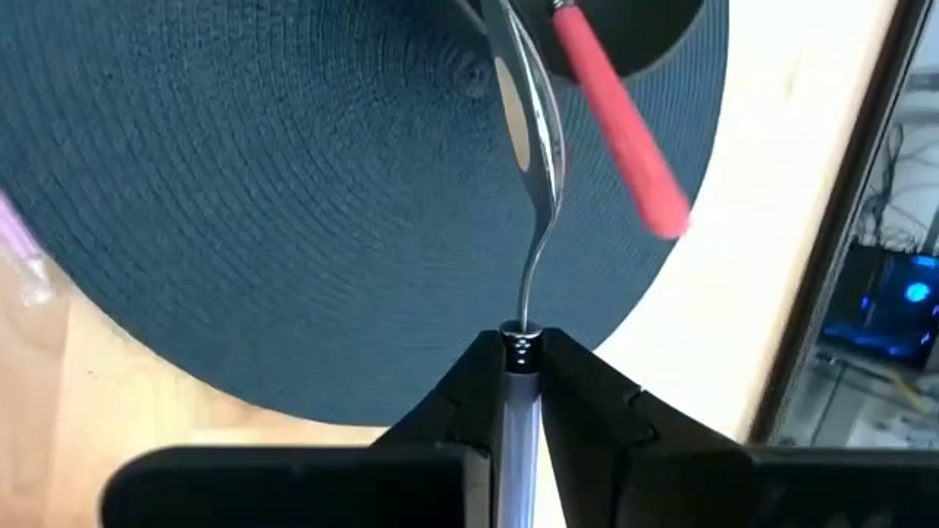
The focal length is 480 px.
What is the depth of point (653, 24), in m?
0.212
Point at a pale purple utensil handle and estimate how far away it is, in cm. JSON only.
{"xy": [15, 232], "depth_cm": 16.0}
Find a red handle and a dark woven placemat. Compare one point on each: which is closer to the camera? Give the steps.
Red handle: at (637, 154), depth ≈ 14.3 cm
Dark woven placemat: at (258, 176), depth ≈ 19.7 cm
Depths: 14.3 < 19.7
Answer: red handle
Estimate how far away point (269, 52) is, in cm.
18.7
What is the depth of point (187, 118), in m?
0.178
